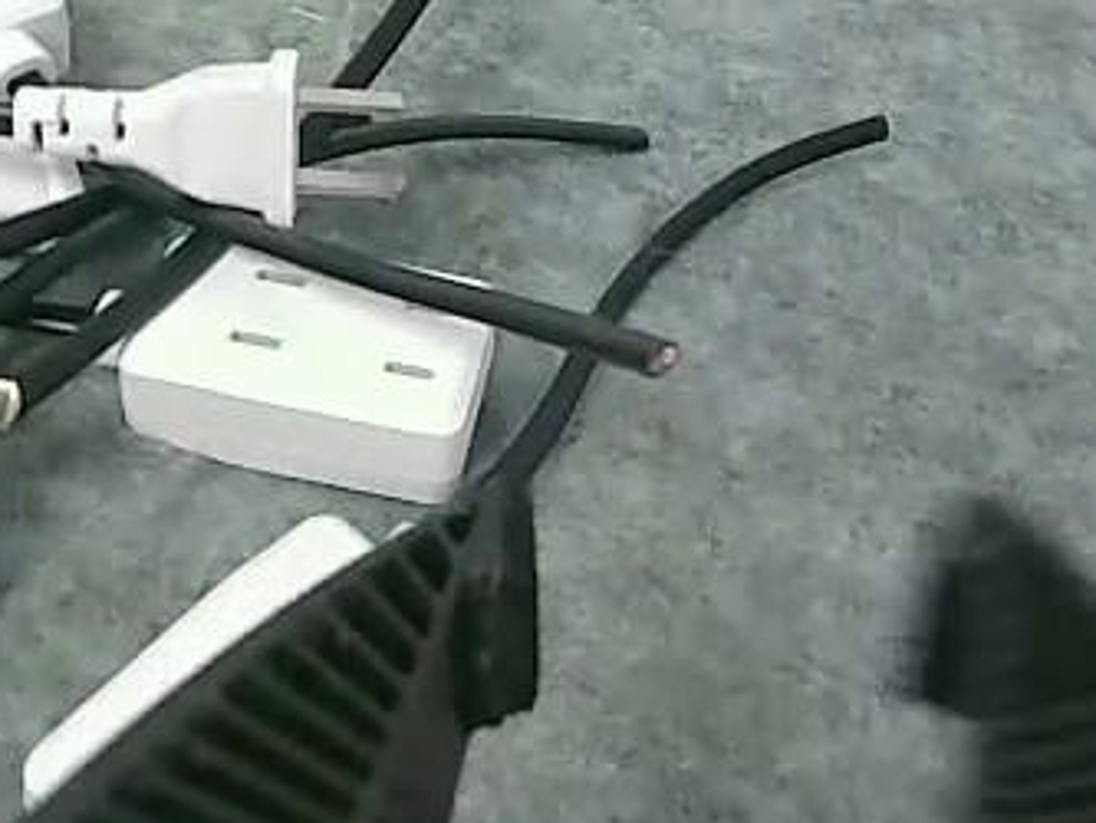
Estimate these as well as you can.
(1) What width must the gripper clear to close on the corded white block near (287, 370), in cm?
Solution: I'd put it at 2.8 centimetres.
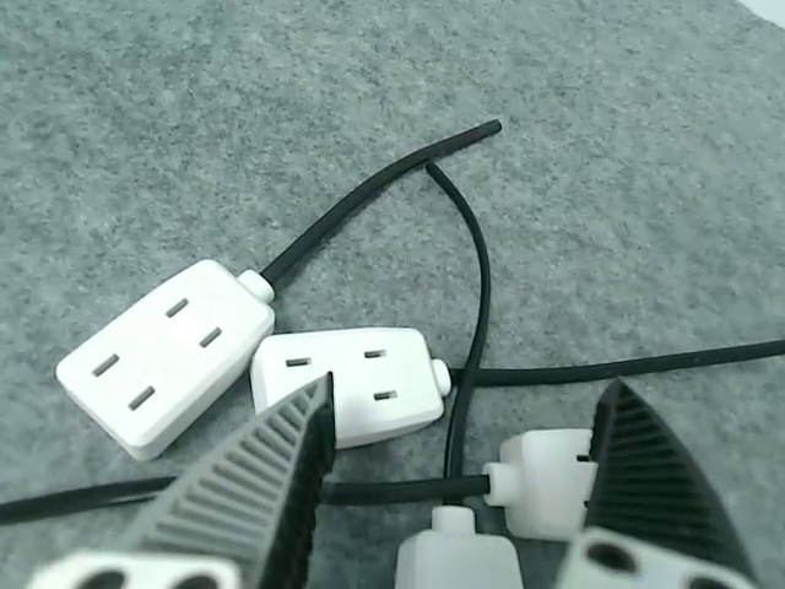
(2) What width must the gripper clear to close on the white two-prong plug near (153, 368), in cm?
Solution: I'd put it at 3.1 centimetres.
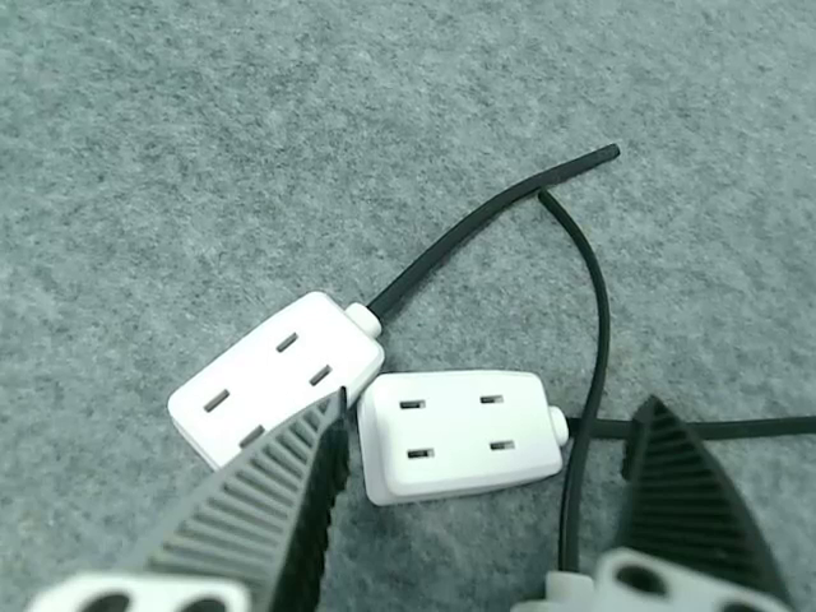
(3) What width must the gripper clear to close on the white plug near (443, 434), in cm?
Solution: I'd put it at 3.0 centimetres.
